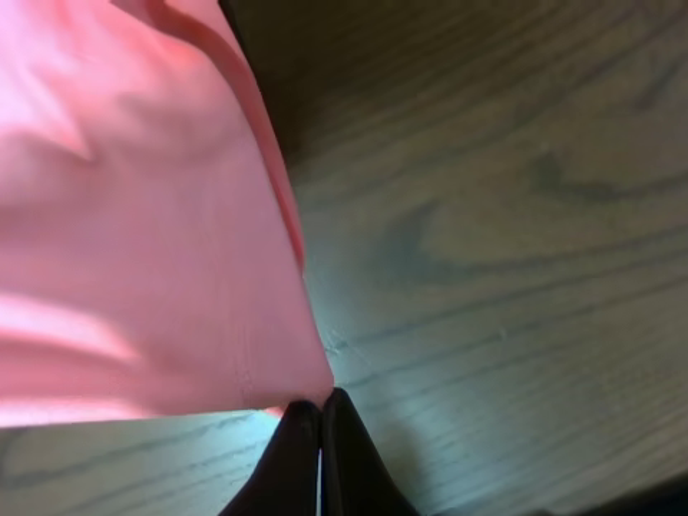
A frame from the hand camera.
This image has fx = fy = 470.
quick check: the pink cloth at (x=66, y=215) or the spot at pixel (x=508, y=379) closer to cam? The pink cloth at (x=66, y=215) is closest.
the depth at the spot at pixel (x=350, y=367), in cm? Close to 23.0cm.
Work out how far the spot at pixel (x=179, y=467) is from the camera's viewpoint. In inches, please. I'd say 9.3in.
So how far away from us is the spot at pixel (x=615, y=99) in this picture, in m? Roughly 0.210m from the viewpoint.
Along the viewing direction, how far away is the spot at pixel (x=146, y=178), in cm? About 19.2cm from the camera.
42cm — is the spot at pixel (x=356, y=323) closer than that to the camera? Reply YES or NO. YES
